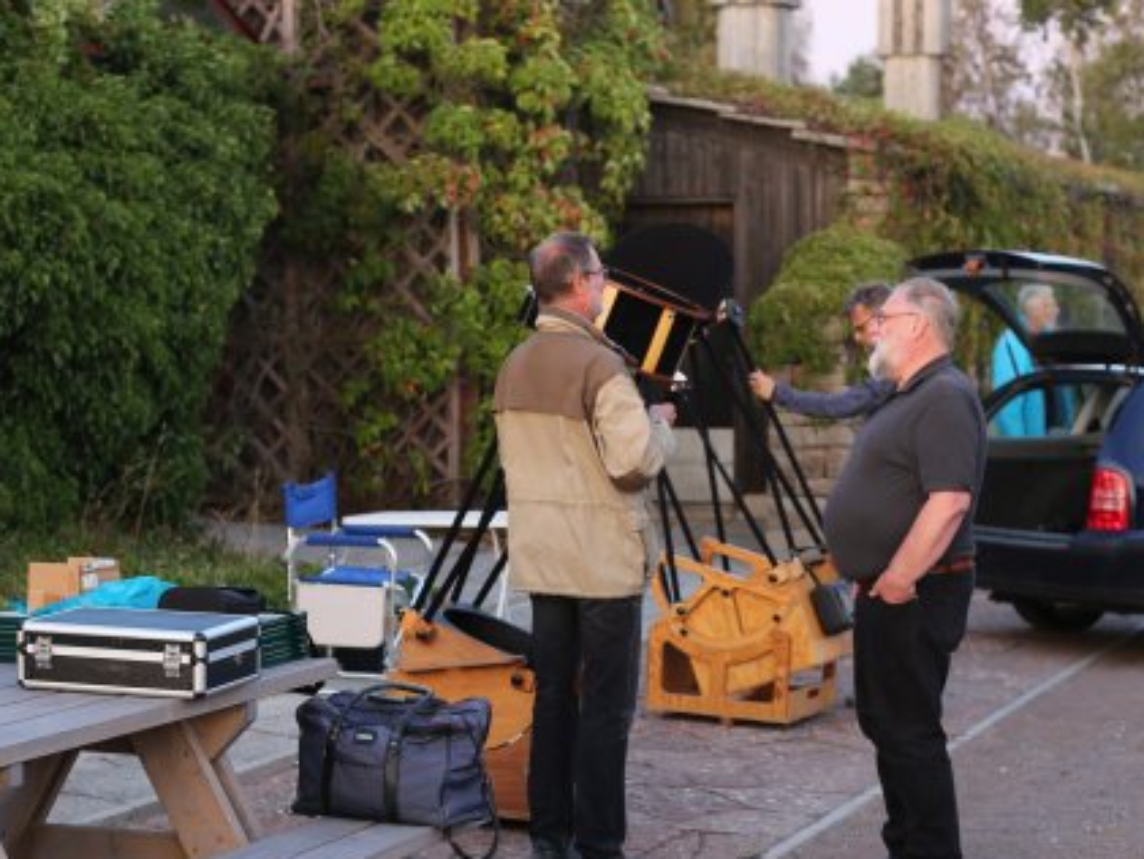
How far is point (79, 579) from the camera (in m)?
7.96
